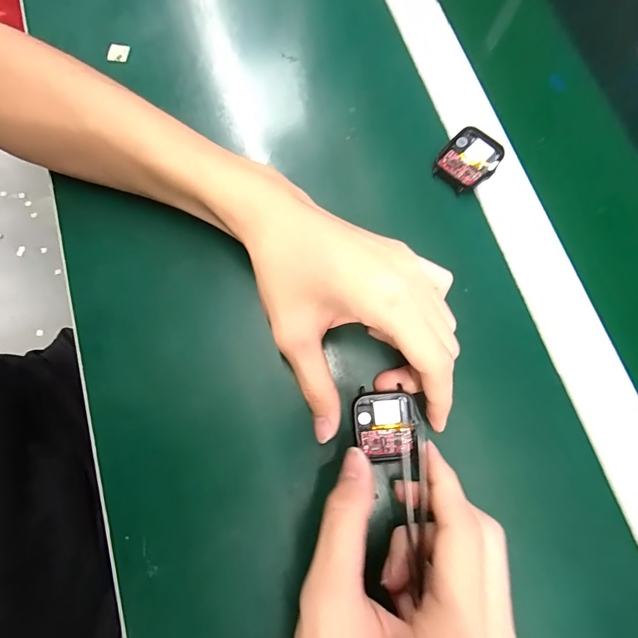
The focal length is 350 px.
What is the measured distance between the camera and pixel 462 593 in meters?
0.139

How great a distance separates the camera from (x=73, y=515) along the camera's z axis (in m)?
0.320

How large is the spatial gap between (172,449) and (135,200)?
17.6 cm

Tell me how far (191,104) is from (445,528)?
1.081 feet

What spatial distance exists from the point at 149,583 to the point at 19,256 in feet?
4.040

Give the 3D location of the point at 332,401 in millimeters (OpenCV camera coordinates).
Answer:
(8, 48, 201)

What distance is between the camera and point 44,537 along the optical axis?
1.002 feet

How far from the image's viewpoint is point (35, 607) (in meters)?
0.290

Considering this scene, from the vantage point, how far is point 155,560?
206 millimetres

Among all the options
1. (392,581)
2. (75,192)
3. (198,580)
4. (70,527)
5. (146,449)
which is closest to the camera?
(392,581)

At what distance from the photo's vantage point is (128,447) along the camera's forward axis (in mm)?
225

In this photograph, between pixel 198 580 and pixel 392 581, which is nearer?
pixel 392 581

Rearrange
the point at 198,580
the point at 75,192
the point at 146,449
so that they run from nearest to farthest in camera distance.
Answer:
the point at 198,580 < the point at 146,449 < the point at 75,192

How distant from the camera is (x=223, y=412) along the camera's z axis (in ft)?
0.808

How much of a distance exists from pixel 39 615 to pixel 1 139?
14.61 inches

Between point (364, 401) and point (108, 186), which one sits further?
point (108, 186)

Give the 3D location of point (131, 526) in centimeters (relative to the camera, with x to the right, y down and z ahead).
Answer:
(-11.3, 12.5, 21.0)

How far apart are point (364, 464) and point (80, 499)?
0.975ft

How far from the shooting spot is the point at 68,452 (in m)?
0.318

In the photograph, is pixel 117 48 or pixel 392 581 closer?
pixel 392 581

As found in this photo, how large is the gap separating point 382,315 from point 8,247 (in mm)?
1330

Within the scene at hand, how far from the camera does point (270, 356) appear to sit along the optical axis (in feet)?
0.836

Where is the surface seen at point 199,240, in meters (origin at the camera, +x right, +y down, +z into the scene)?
(-0.085, -0.055, 0.247)
